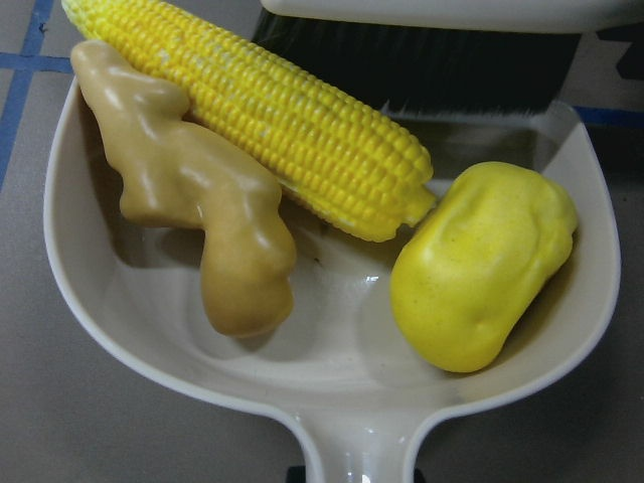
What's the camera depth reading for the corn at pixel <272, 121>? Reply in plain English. The picture puts the corn at pixel <272, 121> at a depth of 179 millimeters.
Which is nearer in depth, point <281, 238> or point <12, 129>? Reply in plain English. For point <281, 238> versus point <12, 129>, closer to the camera is point <281, 238>.
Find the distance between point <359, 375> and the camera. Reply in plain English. Point <359, 375> appears at a camera distance of 196 millimeters.
